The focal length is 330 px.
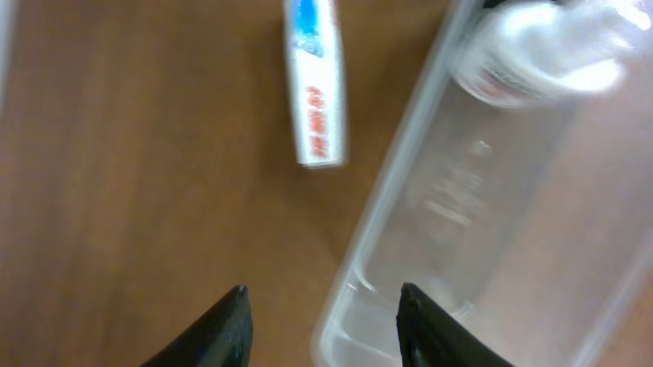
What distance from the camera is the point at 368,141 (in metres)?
0.265

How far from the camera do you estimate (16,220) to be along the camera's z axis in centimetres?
31.9

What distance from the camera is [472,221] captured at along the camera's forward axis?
26.5cm

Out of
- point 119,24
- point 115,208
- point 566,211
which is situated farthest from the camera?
point 115,208

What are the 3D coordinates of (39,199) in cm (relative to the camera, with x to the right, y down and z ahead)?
(-27.6, 1.5, 31.3)

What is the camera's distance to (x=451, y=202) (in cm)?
26.5

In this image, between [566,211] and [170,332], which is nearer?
[566,211]

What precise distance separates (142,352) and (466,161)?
350 millimetres

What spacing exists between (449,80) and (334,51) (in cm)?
9.6

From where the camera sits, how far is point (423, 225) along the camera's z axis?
27.0cm

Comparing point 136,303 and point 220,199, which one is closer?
point 220,199

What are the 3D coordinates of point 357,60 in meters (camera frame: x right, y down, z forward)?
(0.023, -0.096, 0.257)

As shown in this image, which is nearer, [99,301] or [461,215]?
[461,215]

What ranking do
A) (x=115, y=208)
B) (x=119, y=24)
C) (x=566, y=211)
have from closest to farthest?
(x=566, y=211) → (x=119, y=24) → (x=115, y=208)

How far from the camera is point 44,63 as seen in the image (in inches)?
11.51

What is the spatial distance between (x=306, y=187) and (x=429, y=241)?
0.110 meters

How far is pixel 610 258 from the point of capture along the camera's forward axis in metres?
0.258

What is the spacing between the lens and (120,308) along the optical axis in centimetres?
31.9

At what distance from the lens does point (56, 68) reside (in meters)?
0.292

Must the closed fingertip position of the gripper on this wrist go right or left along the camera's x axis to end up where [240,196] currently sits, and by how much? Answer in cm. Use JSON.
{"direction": "left", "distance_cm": 7.5}

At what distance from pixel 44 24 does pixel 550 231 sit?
0.460 m

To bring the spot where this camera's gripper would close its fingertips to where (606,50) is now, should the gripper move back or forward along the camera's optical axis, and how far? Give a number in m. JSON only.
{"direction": "forward", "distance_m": 0.040}

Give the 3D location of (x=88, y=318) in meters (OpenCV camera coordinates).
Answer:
(-0.238, 0.133, 0.325)

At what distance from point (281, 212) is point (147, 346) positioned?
0.639ft

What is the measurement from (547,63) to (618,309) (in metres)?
0.232

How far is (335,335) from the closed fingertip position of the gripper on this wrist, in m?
0.223

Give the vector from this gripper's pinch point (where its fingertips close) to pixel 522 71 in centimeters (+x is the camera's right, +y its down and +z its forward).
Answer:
(9.7, -8.9, 6.7)
